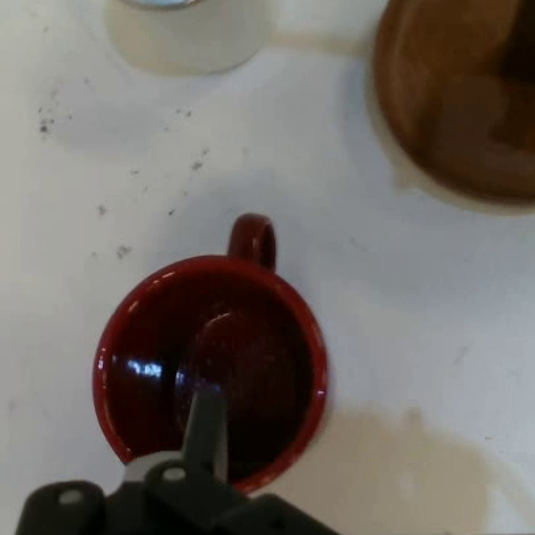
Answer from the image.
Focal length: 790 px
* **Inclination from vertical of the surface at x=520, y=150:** 85 deg
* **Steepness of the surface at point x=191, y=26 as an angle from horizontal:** 85 deg
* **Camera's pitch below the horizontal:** 73 deg
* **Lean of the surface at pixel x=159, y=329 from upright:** 1 deg
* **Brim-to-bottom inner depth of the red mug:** 0.088 metres
